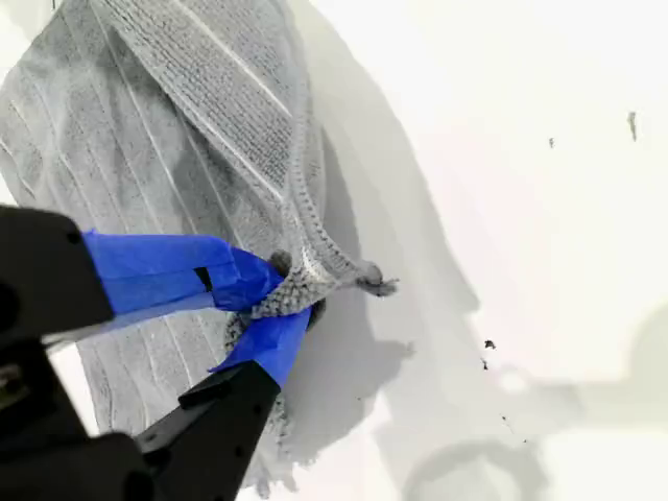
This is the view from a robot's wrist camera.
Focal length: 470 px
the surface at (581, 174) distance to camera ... 6 in
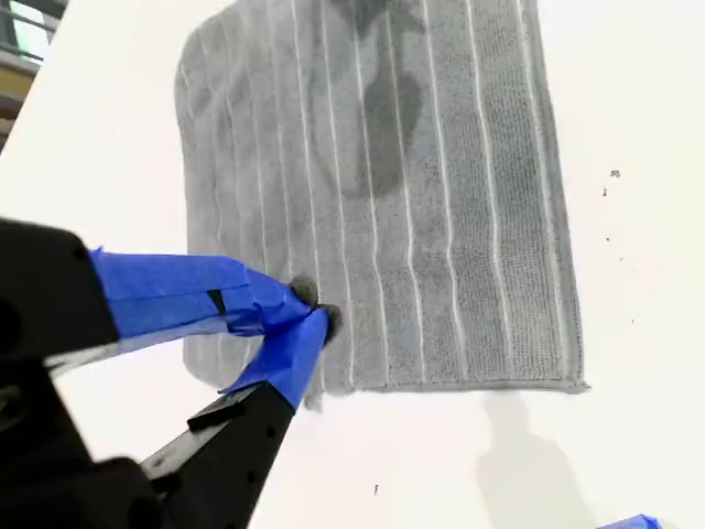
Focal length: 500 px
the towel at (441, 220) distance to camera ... 10 in
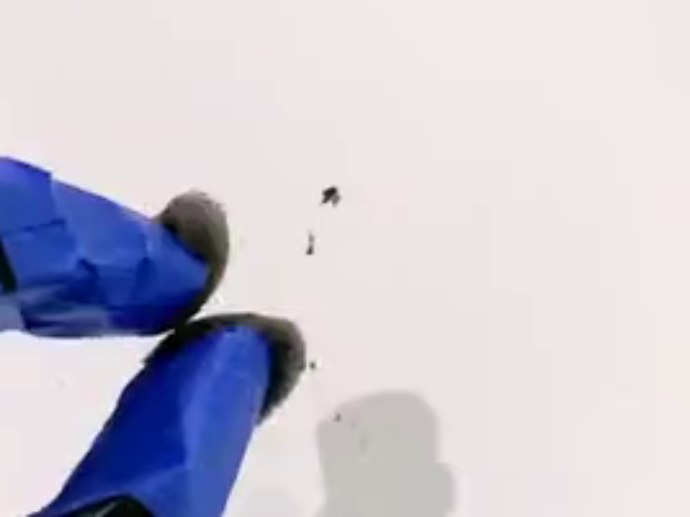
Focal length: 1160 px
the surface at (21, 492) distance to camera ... 8 in
